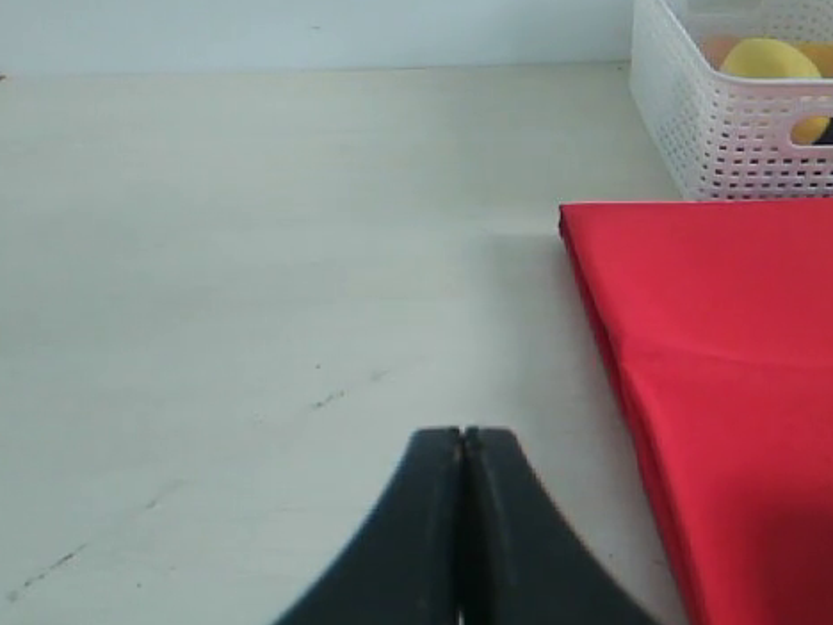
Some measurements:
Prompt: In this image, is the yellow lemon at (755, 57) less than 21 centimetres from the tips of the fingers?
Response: Nope.

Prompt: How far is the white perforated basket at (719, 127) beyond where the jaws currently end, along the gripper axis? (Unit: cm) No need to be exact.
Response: 36

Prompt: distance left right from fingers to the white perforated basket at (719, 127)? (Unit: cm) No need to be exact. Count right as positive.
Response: +14

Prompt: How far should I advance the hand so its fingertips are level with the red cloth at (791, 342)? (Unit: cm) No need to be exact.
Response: 26

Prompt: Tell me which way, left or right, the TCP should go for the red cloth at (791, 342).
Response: right

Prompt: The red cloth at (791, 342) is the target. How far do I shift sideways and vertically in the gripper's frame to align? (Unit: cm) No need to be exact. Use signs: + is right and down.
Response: +15, +10

